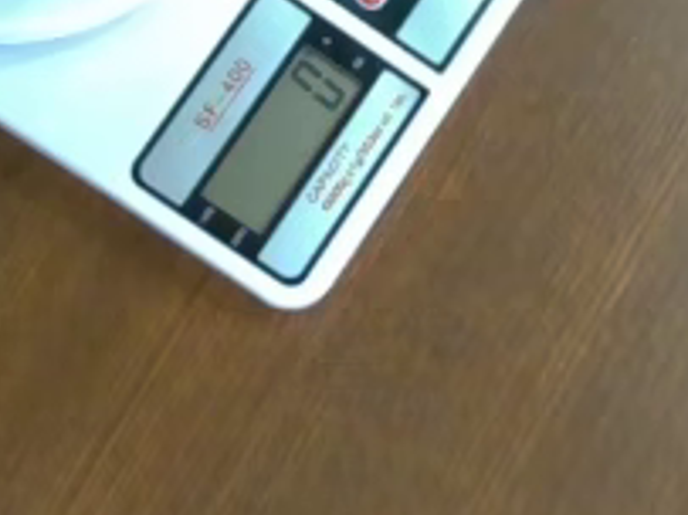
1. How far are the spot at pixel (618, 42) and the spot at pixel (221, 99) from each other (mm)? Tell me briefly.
Roughly 121 mm in a straight line.
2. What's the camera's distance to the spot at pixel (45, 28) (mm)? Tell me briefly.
Around 291 mm.
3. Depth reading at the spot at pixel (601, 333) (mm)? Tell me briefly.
Somewhere near 318 mm.
